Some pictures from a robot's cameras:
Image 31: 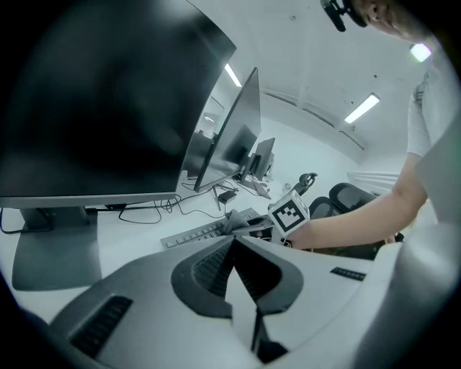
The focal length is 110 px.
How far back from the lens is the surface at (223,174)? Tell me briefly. Estimated at 458 millimetres.
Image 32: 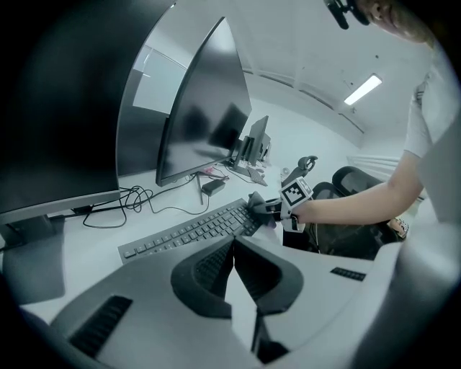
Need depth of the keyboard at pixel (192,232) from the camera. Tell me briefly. About 229 millimetres from the camera.
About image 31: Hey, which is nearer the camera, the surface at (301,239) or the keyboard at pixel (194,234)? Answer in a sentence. The surface at (301,239) sits closer.
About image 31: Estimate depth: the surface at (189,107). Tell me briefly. 140 millimetres.
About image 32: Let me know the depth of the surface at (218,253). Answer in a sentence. I'd say 78 millimetres.
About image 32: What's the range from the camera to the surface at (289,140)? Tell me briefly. Around 2979 millimetres.
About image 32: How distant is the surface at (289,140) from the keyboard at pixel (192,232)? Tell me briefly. About 3639 millimetres apart.
